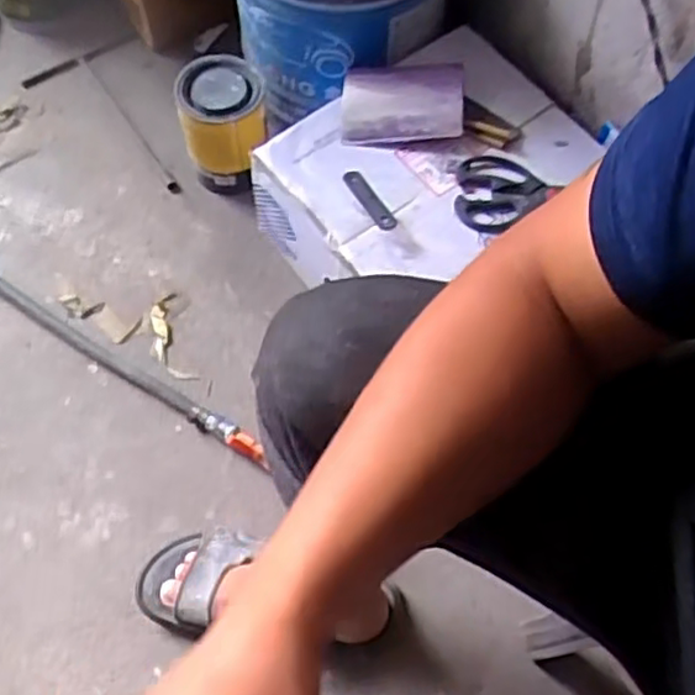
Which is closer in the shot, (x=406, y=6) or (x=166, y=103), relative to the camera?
(x=406, y=6)

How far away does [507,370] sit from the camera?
36.4 centimetres

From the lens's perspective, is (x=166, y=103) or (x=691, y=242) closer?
(x=691, y=242)

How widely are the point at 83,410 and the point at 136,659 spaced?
0.295 meters

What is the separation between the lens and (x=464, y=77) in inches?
36.63

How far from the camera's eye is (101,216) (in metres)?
1.091

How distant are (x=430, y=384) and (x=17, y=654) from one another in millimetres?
673

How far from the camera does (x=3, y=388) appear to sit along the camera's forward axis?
3.172 feet

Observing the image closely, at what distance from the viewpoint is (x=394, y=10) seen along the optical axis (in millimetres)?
926

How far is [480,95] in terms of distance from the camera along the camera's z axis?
93.3 centimetres

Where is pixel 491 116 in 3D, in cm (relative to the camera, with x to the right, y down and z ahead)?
(17.0, -27.2, 93.2)

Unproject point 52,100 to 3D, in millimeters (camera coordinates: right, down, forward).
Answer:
(-436, -365, 1180)

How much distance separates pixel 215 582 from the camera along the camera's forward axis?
816mm

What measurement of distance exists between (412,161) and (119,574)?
22.21 inches

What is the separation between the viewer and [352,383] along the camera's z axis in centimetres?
44.3

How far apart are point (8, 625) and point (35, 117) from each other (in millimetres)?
717

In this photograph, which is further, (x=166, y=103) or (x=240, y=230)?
(x=166, y=103)

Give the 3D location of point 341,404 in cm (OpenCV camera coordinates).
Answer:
(-0.3, 3.2, 44.4)

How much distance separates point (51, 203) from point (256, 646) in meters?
0.917

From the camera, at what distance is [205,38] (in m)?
1.273

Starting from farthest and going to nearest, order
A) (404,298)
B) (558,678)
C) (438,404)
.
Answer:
(558,678) → (404,298) → (438,404)

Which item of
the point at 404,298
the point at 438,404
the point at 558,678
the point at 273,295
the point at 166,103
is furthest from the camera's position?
the point at 166,103

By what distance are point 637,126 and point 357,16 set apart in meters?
0.651
